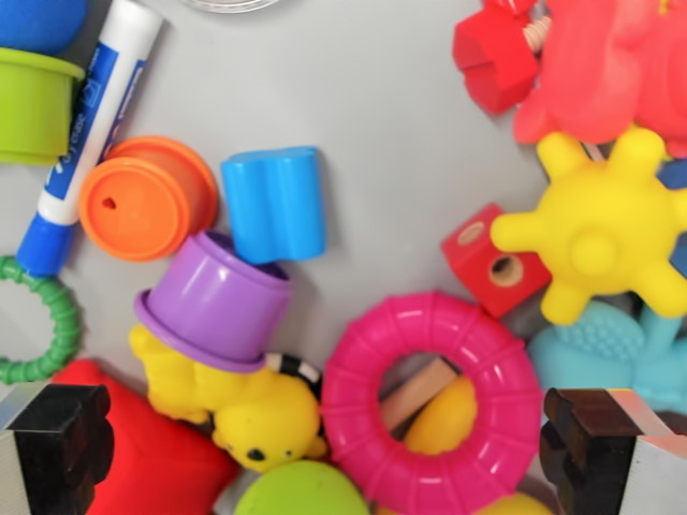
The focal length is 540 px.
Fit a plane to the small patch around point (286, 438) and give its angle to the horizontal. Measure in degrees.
32 degrees.
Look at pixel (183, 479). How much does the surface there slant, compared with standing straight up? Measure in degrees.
43 degrees.
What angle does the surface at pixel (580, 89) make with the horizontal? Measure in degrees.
73 degrees.
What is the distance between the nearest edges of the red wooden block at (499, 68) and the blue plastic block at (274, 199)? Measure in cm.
6.5 centimetres.
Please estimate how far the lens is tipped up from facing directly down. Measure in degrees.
17 degrees.
